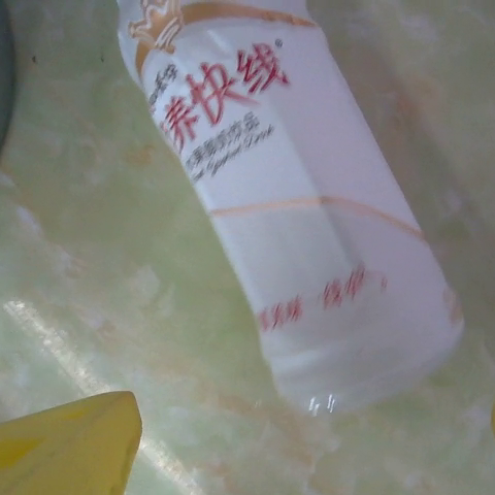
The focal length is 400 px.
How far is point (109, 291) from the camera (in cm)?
17.5
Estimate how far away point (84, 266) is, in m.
0.17
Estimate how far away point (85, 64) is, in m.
0.18
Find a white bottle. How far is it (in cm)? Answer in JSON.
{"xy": [352, 301], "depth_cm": 11.5}
